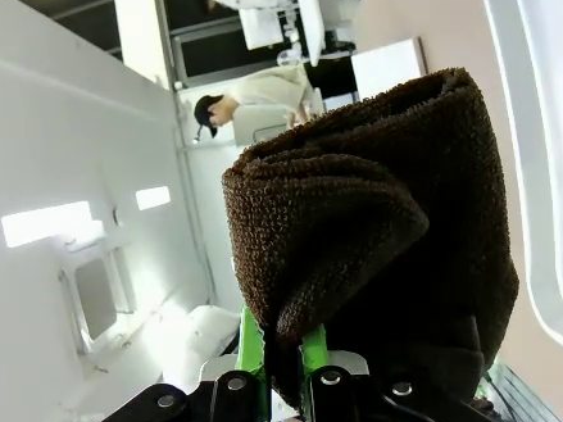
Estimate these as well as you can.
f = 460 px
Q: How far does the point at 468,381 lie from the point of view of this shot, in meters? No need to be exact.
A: ~0.13m
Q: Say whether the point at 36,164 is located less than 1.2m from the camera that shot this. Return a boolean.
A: false
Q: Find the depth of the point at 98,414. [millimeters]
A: ~2693mm
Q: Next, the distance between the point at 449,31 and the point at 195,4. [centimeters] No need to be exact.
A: ~626cm
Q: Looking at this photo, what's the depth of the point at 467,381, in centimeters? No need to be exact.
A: ~13cm
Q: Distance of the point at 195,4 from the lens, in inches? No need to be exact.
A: ~236in
